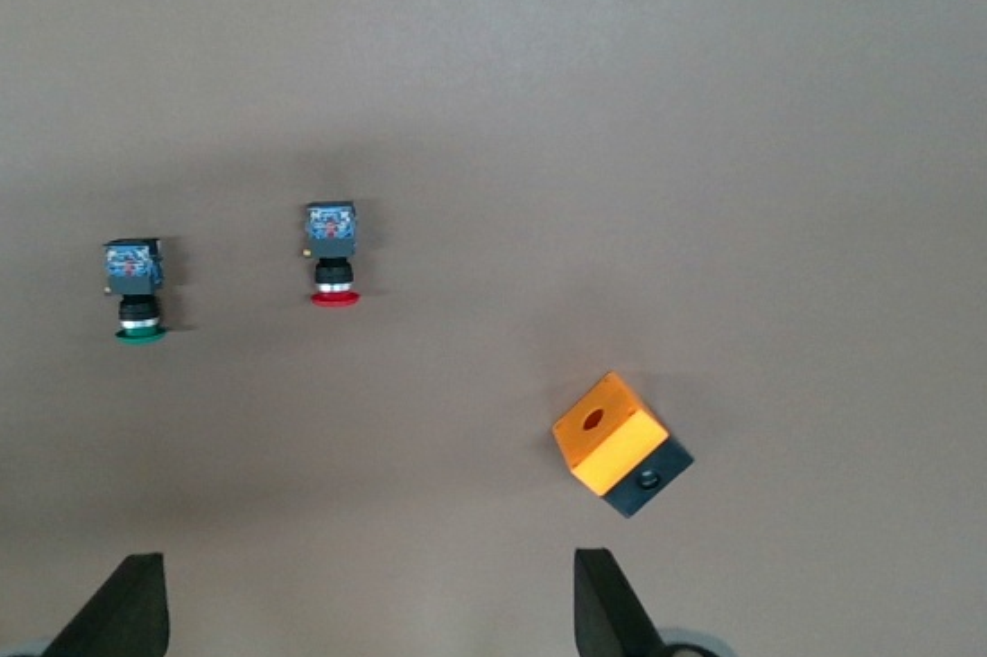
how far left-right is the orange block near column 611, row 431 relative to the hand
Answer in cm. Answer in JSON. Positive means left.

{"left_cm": -16.1}

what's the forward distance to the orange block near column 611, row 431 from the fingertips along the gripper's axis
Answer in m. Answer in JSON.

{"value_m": 0.352}

